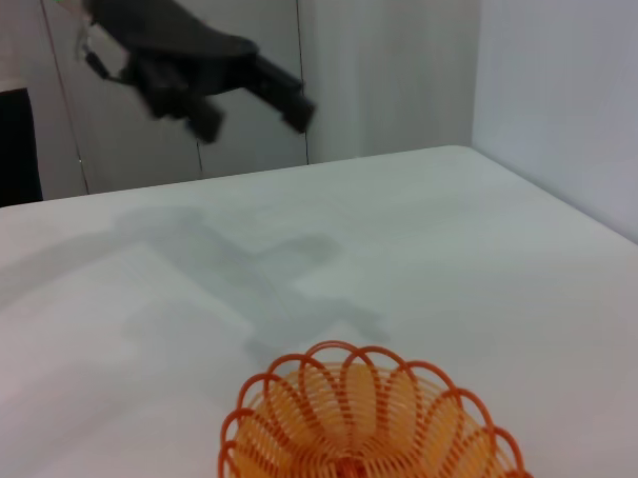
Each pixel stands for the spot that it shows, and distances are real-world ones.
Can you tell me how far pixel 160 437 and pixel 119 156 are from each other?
1.570m

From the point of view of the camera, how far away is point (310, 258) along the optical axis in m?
0.596

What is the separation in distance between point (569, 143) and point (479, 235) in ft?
0.507

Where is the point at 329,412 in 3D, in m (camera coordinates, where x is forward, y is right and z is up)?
(0.371, 0.006, -0.101)

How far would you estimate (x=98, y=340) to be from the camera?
0.488 meters

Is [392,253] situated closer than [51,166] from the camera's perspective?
Yes

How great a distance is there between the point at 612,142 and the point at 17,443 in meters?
0.565

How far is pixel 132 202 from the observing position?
0.720m

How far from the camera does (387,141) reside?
1.449 m

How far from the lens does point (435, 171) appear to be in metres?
0.792

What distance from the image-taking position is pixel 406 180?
0.765 meters

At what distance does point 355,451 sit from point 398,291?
0.673 ft

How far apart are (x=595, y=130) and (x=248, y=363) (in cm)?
42.3

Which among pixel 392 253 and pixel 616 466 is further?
pixel 392 253

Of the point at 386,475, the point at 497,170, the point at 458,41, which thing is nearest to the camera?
the point at 386,475

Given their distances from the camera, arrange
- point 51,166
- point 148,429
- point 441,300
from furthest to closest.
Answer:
1. point 51,166
2. point 441,300
3. point 148,429

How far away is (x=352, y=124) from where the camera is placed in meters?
1.662

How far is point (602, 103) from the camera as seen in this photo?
0.624 meters

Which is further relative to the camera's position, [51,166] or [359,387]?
[51,166]

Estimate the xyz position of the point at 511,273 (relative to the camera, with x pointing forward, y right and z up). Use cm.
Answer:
(56.4, 17.0, -3.0)

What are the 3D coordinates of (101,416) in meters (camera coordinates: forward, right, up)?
(0.414, -0.139, -0.114)

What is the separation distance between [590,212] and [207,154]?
154.6cm

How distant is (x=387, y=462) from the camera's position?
35.0cm
